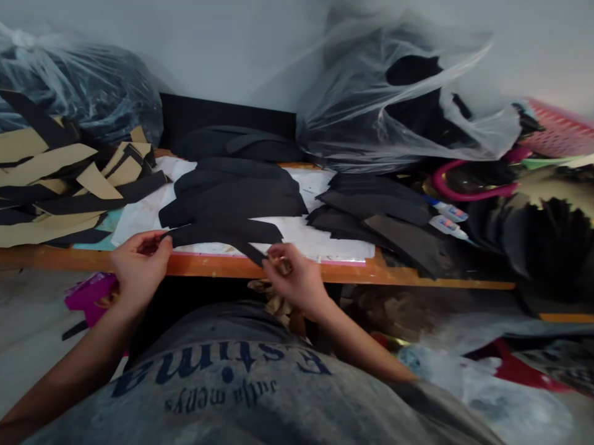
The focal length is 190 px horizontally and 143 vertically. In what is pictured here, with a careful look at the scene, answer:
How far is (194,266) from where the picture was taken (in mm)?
316

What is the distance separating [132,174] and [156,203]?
0.083 metres

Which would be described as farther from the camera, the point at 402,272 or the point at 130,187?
the point at 402,272

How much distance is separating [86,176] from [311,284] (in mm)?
432

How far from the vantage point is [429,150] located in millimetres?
364

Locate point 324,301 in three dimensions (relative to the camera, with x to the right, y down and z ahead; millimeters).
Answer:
(36, 143, 279)

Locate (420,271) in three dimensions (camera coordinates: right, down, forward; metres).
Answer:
(0.253, 0.136, 0.472)

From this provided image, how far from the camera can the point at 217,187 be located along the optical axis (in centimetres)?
34.6

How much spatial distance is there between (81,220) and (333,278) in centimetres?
47.3

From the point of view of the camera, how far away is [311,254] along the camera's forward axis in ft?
1.318

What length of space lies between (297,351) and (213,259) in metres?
0.214

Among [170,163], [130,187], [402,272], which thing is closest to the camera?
[130,187]

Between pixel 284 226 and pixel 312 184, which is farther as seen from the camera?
pixel 312 184

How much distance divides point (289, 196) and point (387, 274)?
28.9cm

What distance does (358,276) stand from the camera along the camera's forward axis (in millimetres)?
411

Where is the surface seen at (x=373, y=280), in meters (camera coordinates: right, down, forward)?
(0.145, 0.151, 0.423)

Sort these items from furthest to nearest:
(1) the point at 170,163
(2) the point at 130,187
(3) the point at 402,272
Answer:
(3) the point at 402,272 → (1) the point at 170,163 → (2) the point at 130,187

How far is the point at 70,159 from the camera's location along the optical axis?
11.16 inches

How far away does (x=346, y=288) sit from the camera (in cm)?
131.4

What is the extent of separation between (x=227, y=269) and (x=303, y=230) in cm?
18.3

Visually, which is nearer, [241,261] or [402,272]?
[241,261]

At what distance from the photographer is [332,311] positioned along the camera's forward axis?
0.282 m

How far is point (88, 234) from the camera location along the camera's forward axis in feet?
0.900
